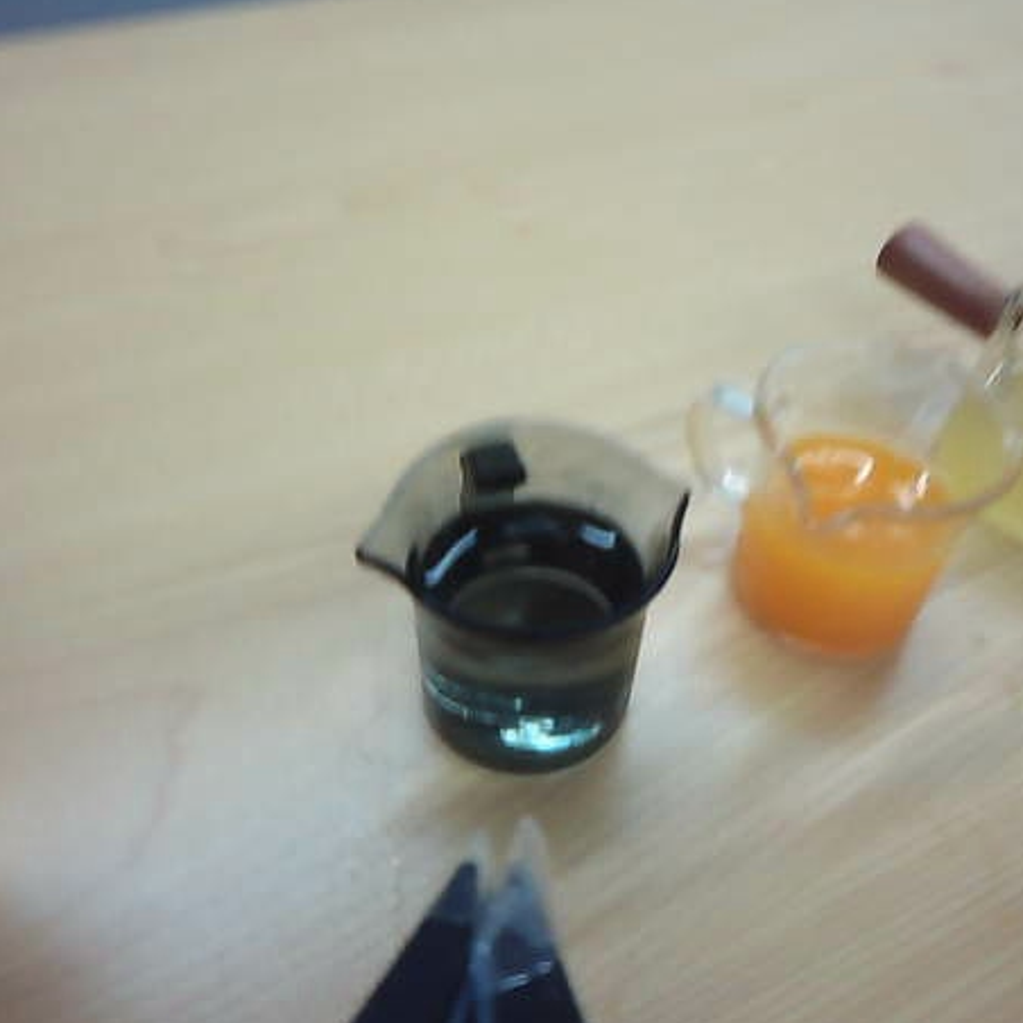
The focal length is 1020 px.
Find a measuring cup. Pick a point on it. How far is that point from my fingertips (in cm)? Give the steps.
Where the fingertips would meet: pixel (486, 908), depth ≈ 9.5 cm
Measuring cup: pixel (852, 494), depth ≈ 24.2 cm
Forward = object depth - fingertip depth = 24.2 - 9.5 = 14.7 cm
Right of the fingertips ≈ 7.2 cm
Down from the fingertips ≈ -3.8 cm
Distance = sqrt(forward^2 + right^2 + down^2) = sqrt(14.7^2 + 7.2^2 + (-3.8)^2) = 16.8 cm
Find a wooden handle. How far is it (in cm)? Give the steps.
Pixel: (917, 256)
Edge pixels: (890, 240), (999, 313)
Apparent span = sqrt((999 - 890)^2 + (313 - 240)^2) = 131 px
Physical span ≈ 4.0 cm
Depth = focal length * physical span / apparent span = 1020 * 4.0 / 131 = 31.1 cm
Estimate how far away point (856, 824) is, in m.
0.228
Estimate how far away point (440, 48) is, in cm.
47.9
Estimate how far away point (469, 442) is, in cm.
22.6
